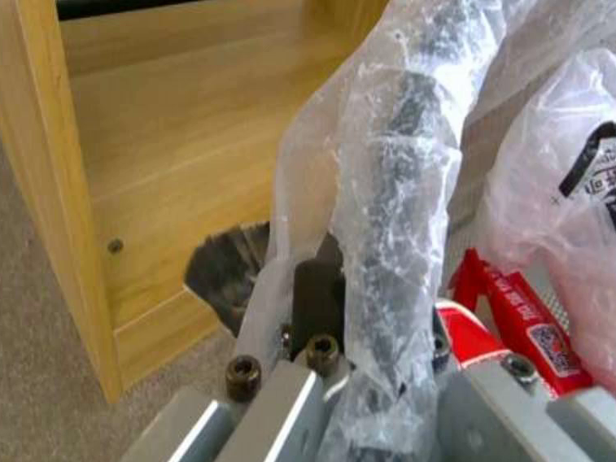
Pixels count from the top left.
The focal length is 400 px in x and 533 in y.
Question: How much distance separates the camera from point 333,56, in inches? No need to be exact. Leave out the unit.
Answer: 28

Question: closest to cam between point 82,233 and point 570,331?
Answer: point 570,331

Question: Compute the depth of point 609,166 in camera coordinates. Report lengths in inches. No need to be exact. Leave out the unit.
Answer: 7

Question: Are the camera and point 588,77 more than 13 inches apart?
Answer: no

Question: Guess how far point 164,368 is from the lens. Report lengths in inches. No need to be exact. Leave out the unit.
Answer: 17

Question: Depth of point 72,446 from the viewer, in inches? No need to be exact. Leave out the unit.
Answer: 15

